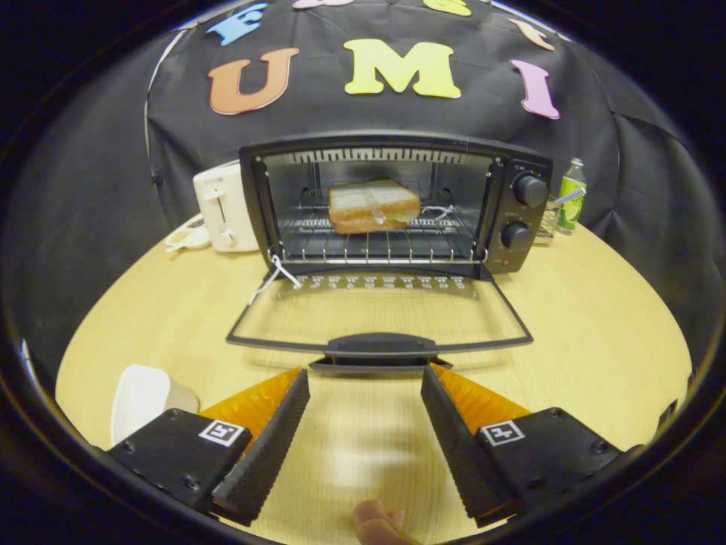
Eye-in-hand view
Out of the white pop-up toaster located at [224, 208] and the small white dish located at [187, 239], which one is the farther away?
the small white dish
camera to the green bottle located at [569, 214] longer than camera to the black toaster oven located at [520, 212]?
yes
If you measured from the camera, how much farther would pixel [365, 284] be than pixel [229, 386]?
5 inches
how much deeper in the frame is pixel [163, 222] than pixel [479, 320]
17 inches
Can you tell me whether pixel [266, 391] or pixel [388, 327] is closer to the camera?
pixel [266, 391]
Say the depth of pixel [376, 331].
10 inches
